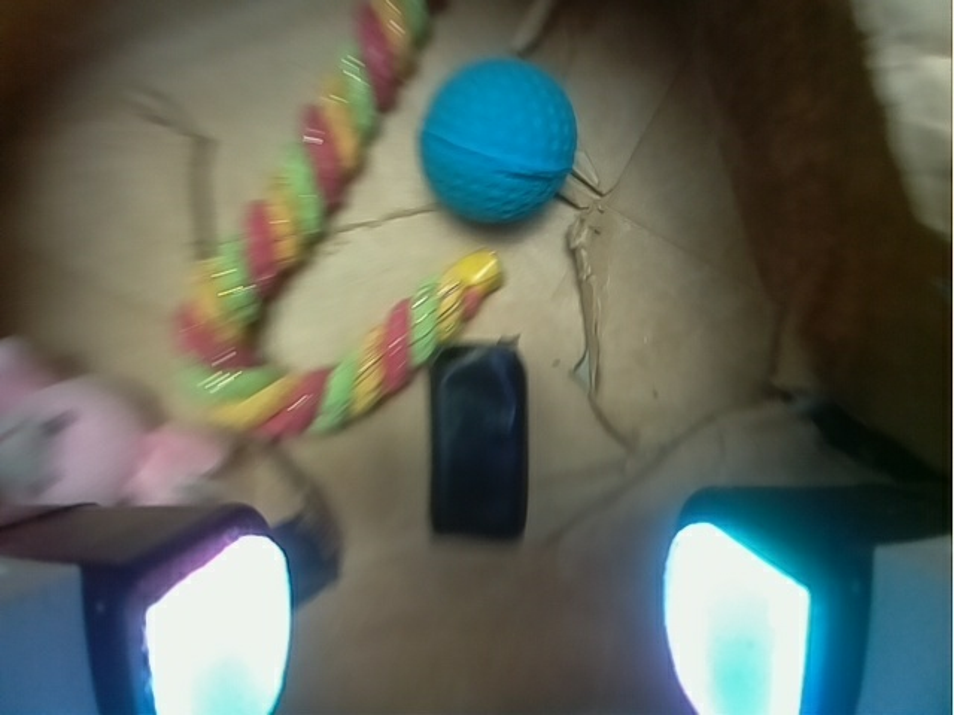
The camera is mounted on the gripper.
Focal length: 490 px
[request] For a two-finger grasp, how wide is the blue ball? Measure in cm. A rough figure will do.
[reply] 4 centimetres.
